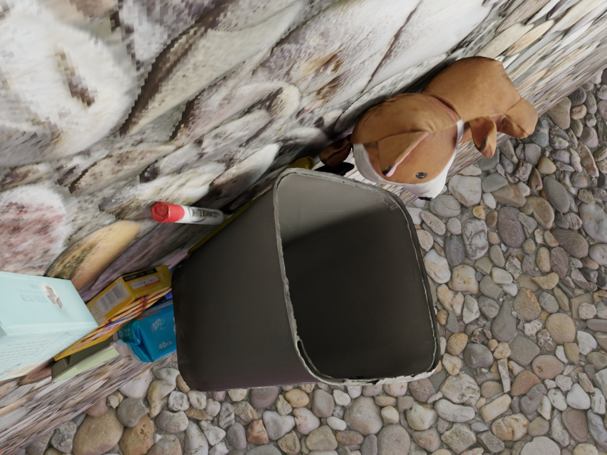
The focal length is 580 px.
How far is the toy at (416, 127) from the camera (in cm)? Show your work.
Opposite edges: (328, 165), (491, 58)
Real span parallel to the image plane ≈ 20.1 cm
Apparent span = √((491 - 328)² + (165 - 58)²) = 195 px
Distance = focal length × real span / apparent span = 580 × 20.1 / 195 = 59.8 cm
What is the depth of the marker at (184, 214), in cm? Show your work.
Opposite edges: (151, 212), (225, 216)
Real span parallel to the image plane ≈ 6.6 cm
Apparent span = √((225 - 151)² + (216 - 212)²) = 74 px
Distance = focal length × real span / apparent span = 580 × 6.6 / 74 = 51.7 cm
